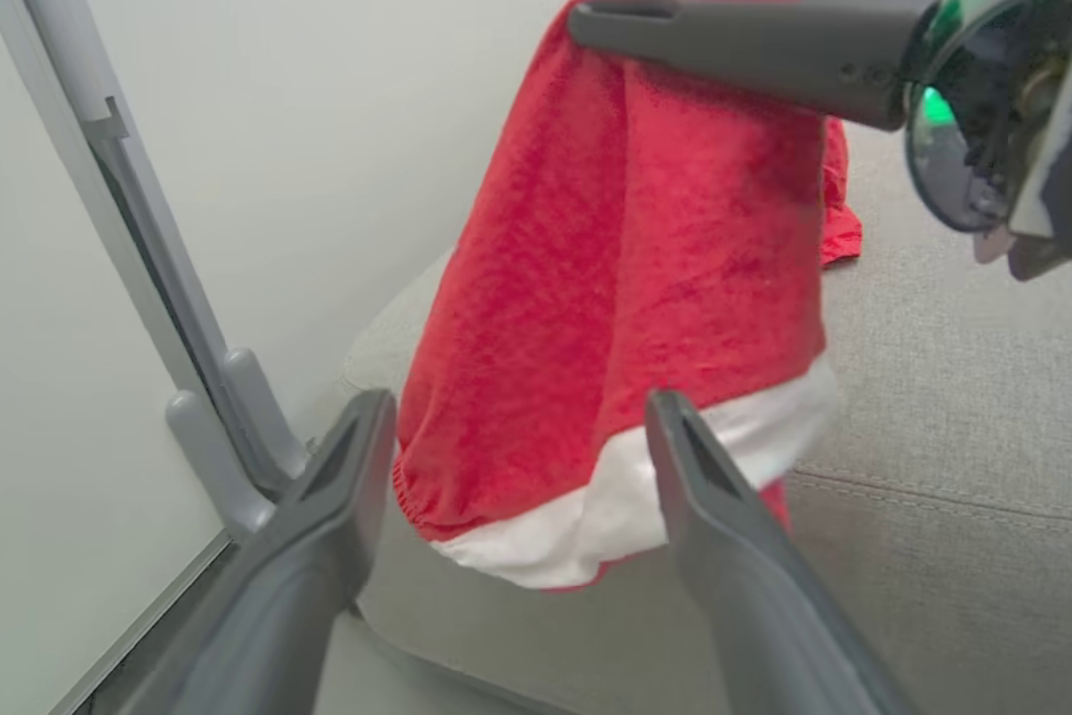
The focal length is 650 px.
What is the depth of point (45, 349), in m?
0.511
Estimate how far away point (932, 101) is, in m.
0.123
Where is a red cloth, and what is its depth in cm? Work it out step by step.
Location: (630, 272)
Edges: (451, 259), (768, 389)
Apparent size = √((768 - 451)² + (389 - 259)²) = 343 px
Physical size ≈ 9.2 cm
Distance = focal length × physical size / apparent size = 650 × 9.2 / 343 = 17.4 cm
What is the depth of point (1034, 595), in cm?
26.0
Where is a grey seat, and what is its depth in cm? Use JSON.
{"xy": [1068, 534], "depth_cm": 25.8}
